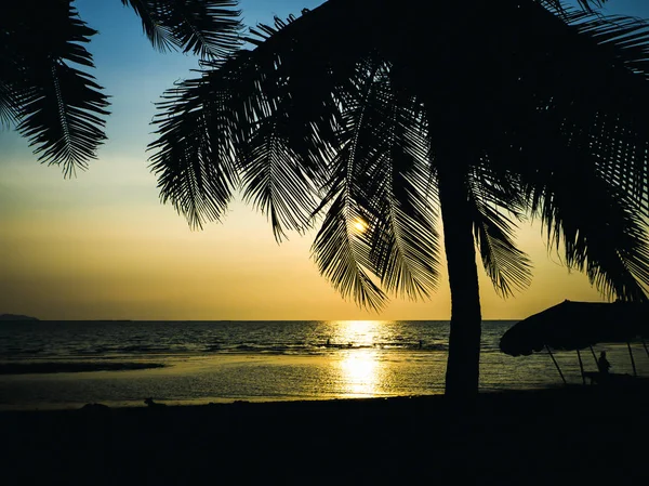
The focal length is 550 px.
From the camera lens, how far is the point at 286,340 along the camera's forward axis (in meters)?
75.4

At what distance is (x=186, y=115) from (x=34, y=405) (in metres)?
15.3

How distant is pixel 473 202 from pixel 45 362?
37523 millimetres

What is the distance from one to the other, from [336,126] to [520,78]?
209 centimetres

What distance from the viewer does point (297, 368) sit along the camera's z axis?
3134cm

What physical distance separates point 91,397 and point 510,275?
53.7ft

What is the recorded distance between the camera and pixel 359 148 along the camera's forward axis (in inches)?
245

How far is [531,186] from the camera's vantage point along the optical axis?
15.3ft

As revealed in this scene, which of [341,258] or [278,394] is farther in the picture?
[278,394]

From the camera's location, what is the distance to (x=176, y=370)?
30172mm

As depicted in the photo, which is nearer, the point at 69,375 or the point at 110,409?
the point at 110,409

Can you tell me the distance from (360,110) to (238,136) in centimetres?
137

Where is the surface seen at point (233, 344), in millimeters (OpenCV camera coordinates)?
(-10416, 11587, 62406)

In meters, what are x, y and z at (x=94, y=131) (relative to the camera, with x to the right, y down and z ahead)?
(-2.26, -1.10, 5.38)

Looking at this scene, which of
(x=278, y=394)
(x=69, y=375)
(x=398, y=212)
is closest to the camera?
(x=398, y=212)

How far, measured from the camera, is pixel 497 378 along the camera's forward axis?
2627 cm

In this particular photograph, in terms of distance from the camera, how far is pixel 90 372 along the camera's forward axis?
1131 inches

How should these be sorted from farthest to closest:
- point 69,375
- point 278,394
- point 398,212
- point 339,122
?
point 69,375 > point 278,394 > point 398,212 > point 339,122

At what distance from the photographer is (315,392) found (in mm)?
20859

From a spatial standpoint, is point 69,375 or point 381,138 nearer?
point 381,138

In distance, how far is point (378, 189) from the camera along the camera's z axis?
653 cm

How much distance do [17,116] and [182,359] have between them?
35962 millimetres

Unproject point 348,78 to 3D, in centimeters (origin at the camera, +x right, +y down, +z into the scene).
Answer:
(22, -152, 506)
